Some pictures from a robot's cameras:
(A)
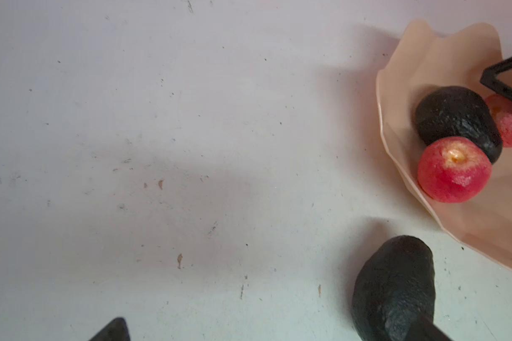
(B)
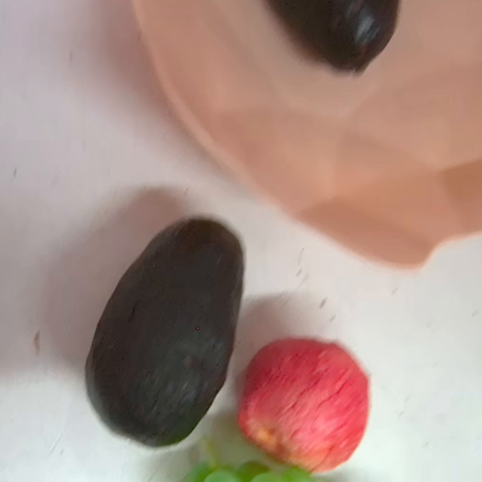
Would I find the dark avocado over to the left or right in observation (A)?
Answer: Right
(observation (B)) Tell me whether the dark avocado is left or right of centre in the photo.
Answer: Left
